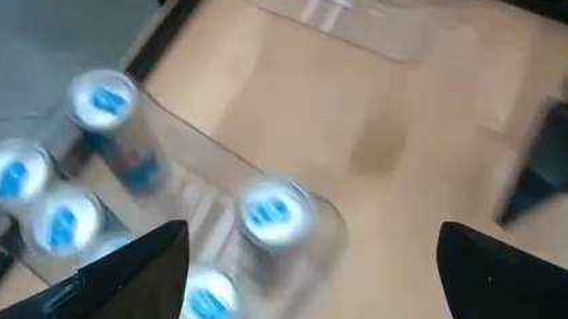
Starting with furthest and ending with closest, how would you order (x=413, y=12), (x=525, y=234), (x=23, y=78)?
(x=23, y=78), (x=413, y=12), (x=525, y=234)

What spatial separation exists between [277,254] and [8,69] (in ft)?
5.003

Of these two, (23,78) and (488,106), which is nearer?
(488,106)

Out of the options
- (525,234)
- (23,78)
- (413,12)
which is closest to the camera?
(525,234)

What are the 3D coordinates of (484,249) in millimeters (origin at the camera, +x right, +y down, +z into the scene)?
(39, 18, 88)

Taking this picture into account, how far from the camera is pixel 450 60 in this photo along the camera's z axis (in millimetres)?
512

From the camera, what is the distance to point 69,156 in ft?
1.397

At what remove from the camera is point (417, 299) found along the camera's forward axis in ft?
1.310

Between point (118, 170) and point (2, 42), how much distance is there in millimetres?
1461

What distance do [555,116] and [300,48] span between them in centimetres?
28.0

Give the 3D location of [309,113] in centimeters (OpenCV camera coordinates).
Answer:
(2.6, -4.9, 47.2)

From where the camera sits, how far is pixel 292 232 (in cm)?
27.9

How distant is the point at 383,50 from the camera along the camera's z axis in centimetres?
51.0

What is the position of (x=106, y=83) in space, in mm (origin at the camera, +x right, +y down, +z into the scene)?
(-128, -55, 311)

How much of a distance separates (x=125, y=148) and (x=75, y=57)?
1.329 metres

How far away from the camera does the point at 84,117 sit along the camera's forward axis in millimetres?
301

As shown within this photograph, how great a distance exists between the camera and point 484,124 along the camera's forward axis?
480mm

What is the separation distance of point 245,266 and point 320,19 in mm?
301

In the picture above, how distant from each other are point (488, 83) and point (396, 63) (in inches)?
4.09

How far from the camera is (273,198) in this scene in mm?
285

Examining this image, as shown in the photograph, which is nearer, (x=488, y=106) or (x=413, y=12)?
(x=488, y=106)

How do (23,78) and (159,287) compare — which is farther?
(23,78)

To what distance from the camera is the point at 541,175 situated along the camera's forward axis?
305 mm
